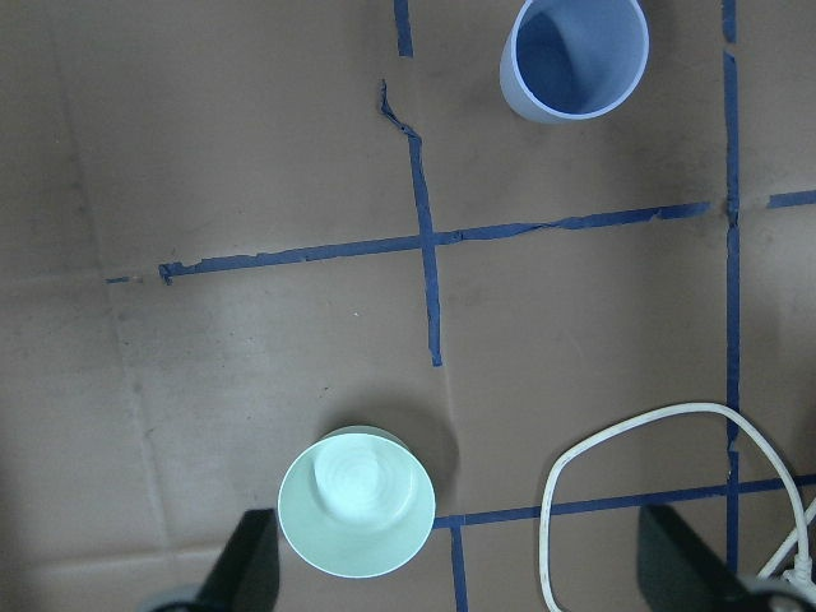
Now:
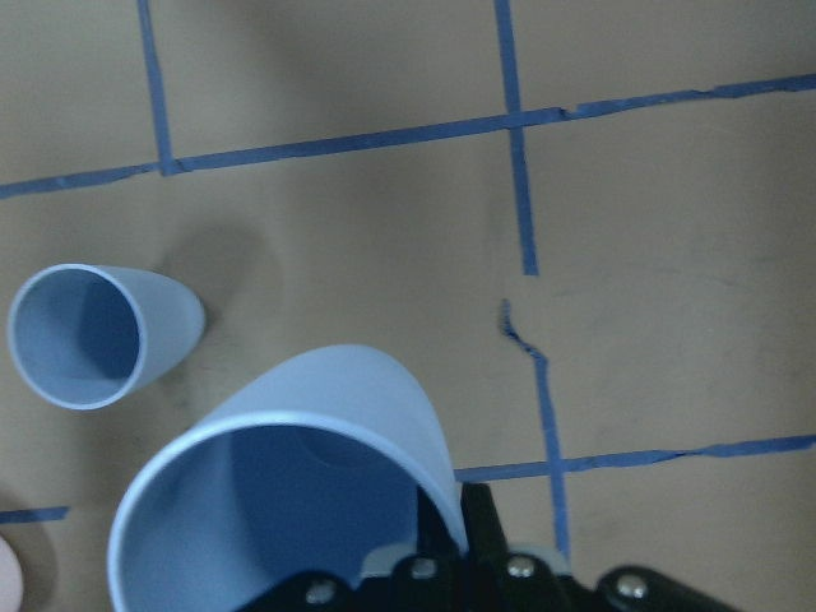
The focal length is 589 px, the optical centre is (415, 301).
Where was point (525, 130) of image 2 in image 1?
out of view
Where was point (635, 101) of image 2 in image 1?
out of view
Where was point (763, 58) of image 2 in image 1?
out of view
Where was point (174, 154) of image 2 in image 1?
out of view
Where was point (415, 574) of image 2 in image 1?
on the gripper
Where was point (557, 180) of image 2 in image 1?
out of view
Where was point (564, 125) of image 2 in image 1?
out of view
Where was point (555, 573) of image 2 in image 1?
on the gripper
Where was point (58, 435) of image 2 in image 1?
out of view
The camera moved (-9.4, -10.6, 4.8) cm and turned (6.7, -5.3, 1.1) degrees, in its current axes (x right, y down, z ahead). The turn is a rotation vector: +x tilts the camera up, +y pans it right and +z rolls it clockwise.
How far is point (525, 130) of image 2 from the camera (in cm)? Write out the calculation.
Match in image 1: out of view, so can't triangulate
Estimated depth: about 39.4 cm
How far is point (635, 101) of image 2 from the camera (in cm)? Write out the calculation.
Match in image 1: out of view, so can't triangulate
Estimated depth: about 38.8 cm
